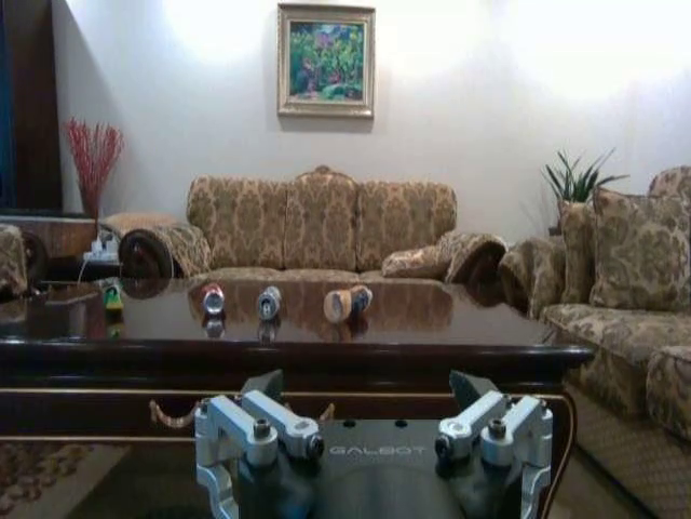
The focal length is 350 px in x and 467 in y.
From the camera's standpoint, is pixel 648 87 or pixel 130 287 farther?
pixel 648 87

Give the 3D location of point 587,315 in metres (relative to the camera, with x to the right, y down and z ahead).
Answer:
(0.986, 0.158, 1.436)

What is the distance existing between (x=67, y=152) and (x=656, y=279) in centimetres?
395.6

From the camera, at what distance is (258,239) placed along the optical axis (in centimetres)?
263.5

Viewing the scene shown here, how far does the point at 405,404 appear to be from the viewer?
0.89 m

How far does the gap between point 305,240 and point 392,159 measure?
0.93 m

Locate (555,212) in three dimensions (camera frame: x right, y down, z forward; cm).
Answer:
(175.5, -32.9, 296.3)

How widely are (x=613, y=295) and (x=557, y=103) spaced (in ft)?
6.37

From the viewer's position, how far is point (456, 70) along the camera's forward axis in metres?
2.92

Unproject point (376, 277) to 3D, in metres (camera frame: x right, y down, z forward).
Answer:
(0.178, 0.063, 2.282)

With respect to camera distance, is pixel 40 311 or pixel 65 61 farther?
pixel 65 61

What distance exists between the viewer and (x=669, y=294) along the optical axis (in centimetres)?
147.9

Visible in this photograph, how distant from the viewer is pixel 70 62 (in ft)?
9.29

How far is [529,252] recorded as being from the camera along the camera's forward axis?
1.82 meters

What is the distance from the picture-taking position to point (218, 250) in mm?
2608

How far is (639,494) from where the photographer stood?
45.88 inches

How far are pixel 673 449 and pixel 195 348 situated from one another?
1.38 meters

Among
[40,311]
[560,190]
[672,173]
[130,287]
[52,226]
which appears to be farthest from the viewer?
[560,190]

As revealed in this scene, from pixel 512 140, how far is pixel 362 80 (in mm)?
1329

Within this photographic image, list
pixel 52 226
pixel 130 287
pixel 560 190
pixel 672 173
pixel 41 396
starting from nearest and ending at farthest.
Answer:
pixel 41 396, pixel 130 287, pixel 672 173, pixel 52 226, pixel 560 190

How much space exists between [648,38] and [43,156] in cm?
495.4

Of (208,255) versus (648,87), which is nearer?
(208,255)

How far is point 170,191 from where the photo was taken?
292.6 cm
